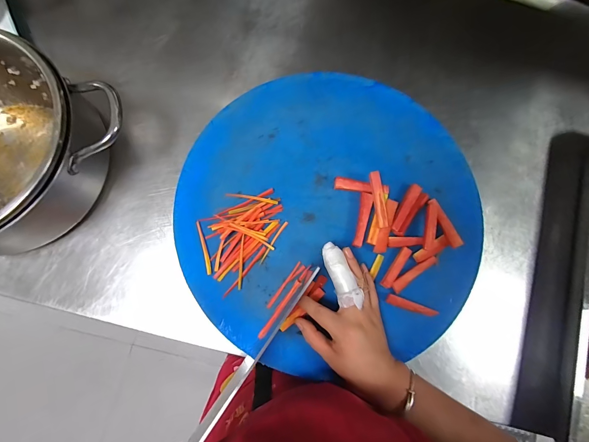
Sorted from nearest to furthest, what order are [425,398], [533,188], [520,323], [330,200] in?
[425,398] < [330,200] < [520,323] < [533,188]

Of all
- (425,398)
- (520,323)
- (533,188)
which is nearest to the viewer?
(425,398)

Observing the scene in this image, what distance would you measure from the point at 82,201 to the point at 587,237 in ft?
2.582

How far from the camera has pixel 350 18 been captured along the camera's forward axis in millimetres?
540

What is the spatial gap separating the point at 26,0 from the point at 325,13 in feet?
1.718

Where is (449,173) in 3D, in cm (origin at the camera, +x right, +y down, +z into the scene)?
(21.6, -6.7, 40.2)

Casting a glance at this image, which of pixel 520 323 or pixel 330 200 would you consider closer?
pixel 330 200

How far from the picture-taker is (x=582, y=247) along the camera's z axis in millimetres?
456

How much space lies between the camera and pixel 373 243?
0.374 metres

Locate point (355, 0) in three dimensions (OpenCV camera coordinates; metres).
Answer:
(0.114, -0.416, 0.542)

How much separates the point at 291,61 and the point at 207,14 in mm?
165

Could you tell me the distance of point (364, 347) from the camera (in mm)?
312

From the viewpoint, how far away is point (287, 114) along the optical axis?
1.349 feet

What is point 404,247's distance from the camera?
0.381 meters

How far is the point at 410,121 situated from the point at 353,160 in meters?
0.112

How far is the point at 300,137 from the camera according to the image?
1.339 ft

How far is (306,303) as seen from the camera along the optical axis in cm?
34.4

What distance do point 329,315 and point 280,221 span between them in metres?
0.134

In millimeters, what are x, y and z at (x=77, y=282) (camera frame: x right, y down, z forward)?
(-327, 93, 432)

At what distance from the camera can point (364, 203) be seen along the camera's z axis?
383 mm

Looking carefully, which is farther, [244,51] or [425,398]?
[244,51]

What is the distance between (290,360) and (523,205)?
0.472 m
